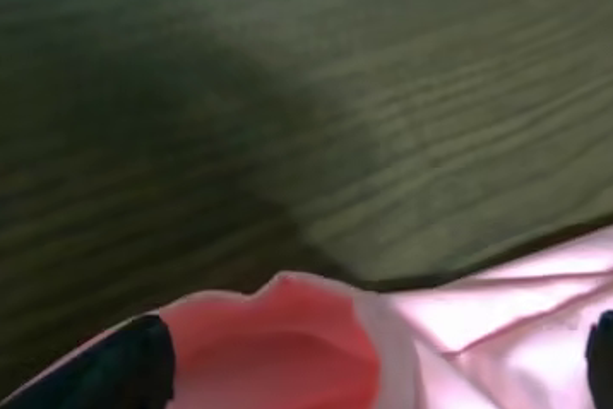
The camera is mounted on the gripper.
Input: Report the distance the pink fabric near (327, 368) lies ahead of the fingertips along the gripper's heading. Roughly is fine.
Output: 4 cm
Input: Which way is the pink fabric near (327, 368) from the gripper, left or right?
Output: left
